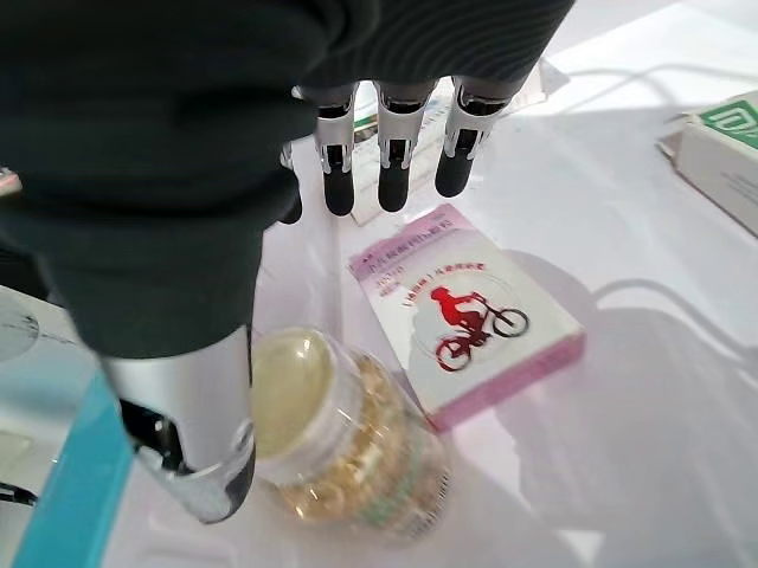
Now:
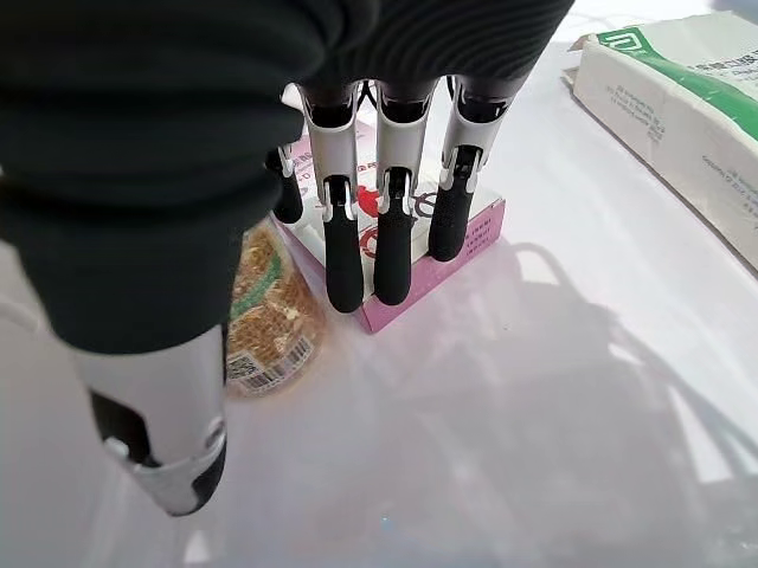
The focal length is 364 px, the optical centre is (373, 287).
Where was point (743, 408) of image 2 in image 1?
out of view
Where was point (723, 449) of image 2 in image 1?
out of view
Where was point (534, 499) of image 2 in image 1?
out of view
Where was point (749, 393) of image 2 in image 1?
out of view
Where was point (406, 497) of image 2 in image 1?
out of view
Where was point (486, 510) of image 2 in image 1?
out of view
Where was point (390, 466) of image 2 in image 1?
out of view
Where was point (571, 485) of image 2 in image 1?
out of view
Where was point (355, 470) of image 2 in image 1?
out of view
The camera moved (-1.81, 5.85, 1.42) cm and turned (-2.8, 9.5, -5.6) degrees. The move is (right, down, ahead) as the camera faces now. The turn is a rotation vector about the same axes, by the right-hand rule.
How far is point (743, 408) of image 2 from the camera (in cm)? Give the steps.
Match in image 1: out of view, so can't triangulate
Depth by eye ≈ 9.3 cm
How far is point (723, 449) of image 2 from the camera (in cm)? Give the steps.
Match in image 1: out of view, so can't triangulate
Depth by eye ≈ 8.9 cm
